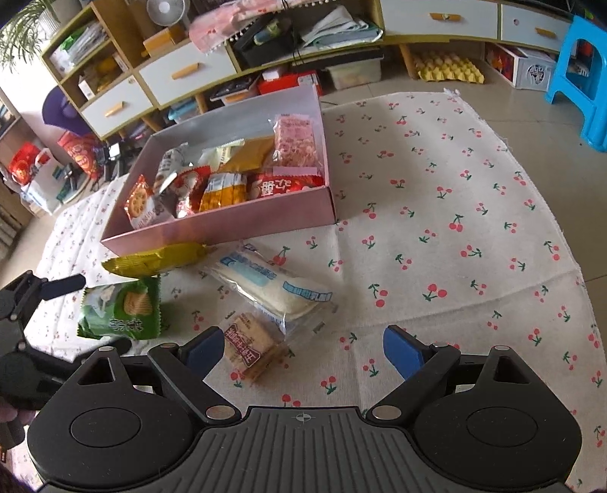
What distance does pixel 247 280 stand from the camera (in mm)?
207

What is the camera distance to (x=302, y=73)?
2.863ft

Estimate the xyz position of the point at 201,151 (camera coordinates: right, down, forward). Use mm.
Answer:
(-141, -150, 349)

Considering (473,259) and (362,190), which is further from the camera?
(362,190)

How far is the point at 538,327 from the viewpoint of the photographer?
145 mm

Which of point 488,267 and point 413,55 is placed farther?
point 413,55

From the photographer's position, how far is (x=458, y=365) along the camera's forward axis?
0.08 meters

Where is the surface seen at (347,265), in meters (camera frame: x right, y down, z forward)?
(0.033, 0.003, 0.217)

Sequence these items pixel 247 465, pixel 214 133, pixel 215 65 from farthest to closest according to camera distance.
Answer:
1. pixel 215 65
2. pixel 214 133
3. pixel 247 465

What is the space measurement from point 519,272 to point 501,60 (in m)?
1.25

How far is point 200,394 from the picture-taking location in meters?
0.06

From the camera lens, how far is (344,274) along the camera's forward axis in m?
0.21

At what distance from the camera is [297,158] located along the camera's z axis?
0.796 ft

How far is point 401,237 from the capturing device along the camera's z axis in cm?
21.6

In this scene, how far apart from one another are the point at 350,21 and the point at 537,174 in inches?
30.73

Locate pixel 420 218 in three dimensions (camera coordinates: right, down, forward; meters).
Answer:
(0.096, -0.036, 0.220)

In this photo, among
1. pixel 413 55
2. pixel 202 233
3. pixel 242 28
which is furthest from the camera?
pixel 413 55

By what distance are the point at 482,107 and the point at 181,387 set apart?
109.3 centimetres

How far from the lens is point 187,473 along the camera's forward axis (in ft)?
0.12

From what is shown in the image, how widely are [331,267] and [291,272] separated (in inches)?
1.28

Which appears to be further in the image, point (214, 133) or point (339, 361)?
point (214, 133)

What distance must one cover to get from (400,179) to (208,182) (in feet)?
0.62

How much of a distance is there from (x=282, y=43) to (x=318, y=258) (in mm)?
911
